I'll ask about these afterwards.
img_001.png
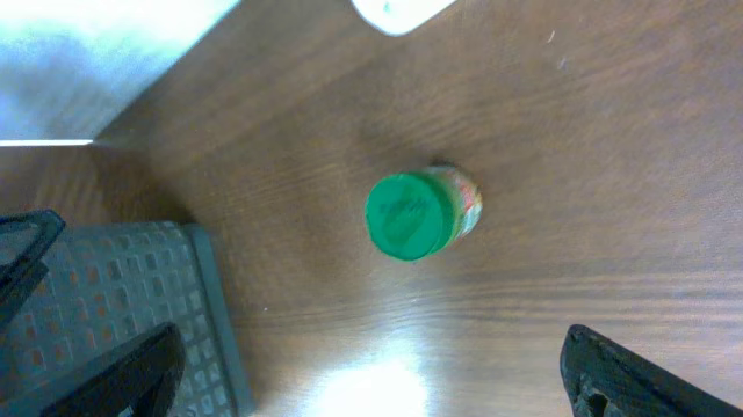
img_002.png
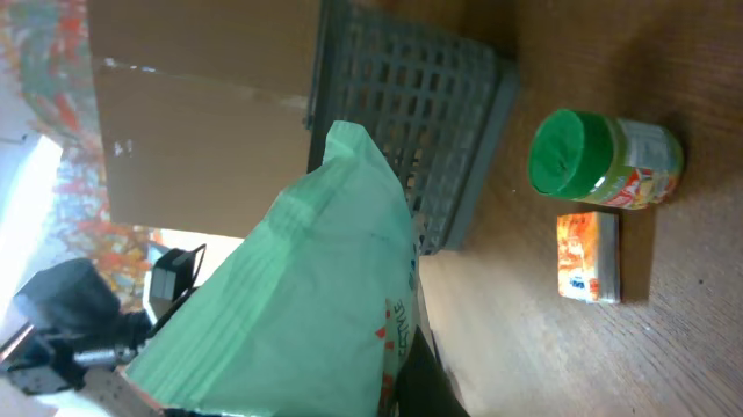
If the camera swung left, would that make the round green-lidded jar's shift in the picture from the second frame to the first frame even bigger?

no

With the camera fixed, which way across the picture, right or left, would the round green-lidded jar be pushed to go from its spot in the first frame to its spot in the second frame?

right

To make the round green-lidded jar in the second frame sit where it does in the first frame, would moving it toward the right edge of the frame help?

no

